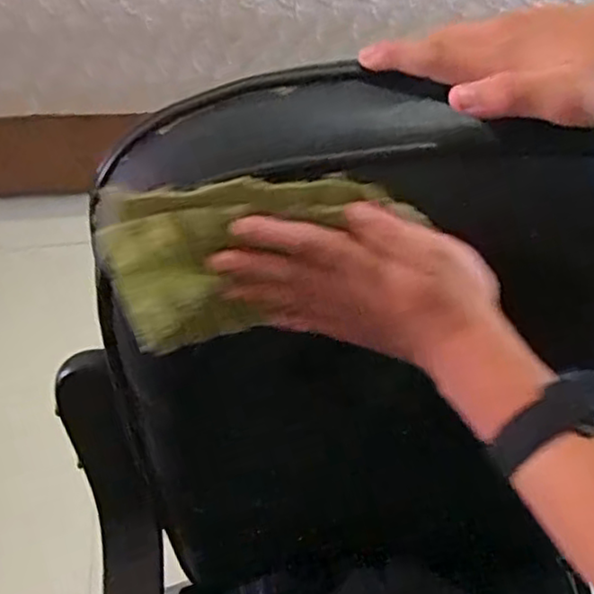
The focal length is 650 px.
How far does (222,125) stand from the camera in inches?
14.78

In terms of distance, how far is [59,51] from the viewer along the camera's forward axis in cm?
118.5

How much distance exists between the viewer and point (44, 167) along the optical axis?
58.57 inches

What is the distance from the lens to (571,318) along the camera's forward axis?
44.6 cm

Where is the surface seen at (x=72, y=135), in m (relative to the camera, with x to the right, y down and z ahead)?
(-0.470, -0.332, 1.463)

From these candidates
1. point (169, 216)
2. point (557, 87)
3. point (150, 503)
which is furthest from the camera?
point (150, 503)

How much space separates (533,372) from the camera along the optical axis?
1.128 feet

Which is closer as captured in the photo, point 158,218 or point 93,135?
point 158,218

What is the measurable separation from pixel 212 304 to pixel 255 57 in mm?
894

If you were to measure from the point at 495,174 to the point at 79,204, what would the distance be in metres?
1.266

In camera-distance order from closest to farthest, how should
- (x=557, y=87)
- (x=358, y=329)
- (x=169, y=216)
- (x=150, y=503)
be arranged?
(x=557, y=87)
(x=169, y=216)
(x=358, y=329)
(x=150, y=503)

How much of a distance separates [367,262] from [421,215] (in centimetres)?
3.8

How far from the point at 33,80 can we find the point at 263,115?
0.996 meters

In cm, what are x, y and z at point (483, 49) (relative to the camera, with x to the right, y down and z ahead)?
(9.8, -12.7, 35.3)

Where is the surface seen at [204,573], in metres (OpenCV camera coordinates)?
(-0.094, 0.281, 0.638)

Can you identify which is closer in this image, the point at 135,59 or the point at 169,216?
the point at 169,216

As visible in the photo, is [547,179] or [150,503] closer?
[547,179]

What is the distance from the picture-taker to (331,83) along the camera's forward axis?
37.6 cm

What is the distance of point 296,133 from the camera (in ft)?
1.204

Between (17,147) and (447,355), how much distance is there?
51.86 inches

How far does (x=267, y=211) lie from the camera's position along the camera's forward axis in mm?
359

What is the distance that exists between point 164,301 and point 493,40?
0.731ft

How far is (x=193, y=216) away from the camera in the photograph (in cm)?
35.8
